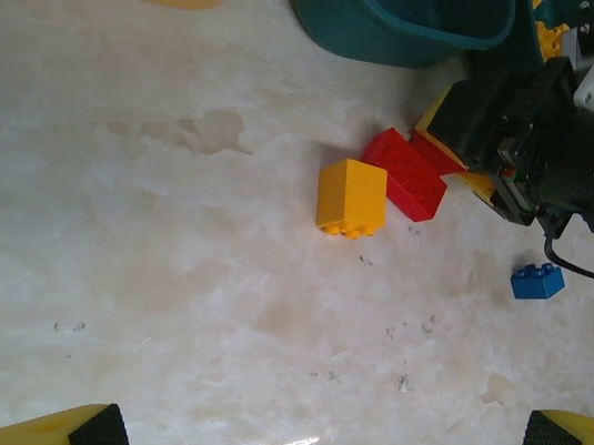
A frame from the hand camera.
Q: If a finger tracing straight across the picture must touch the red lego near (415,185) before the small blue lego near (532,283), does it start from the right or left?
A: Left.
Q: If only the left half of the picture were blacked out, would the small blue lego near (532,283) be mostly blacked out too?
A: No.
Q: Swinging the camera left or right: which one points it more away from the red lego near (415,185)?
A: Left.
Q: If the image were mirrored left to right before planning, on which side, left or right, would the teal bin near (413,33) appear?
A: Left.
